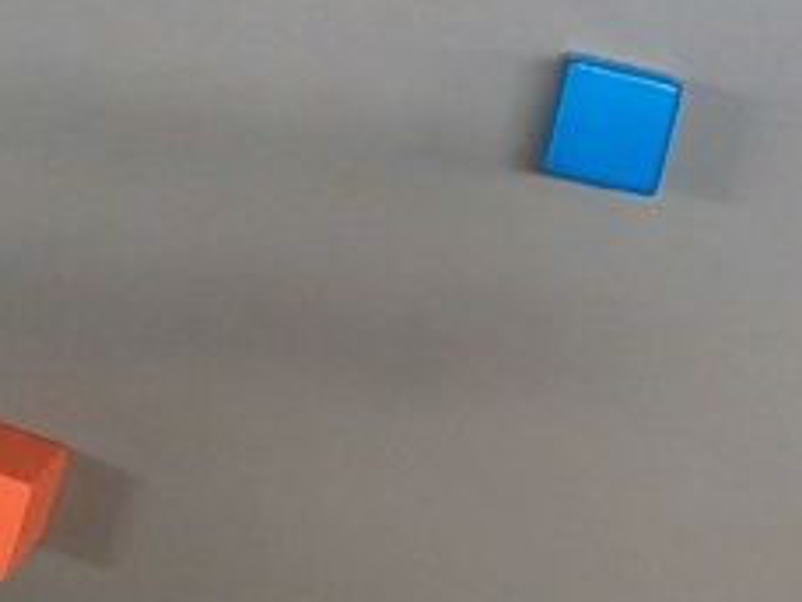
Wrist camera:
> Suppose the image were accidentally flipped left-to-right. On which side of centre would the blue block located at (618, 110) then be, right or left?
left
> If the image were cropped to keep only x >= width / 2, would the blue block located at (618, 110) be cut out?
no
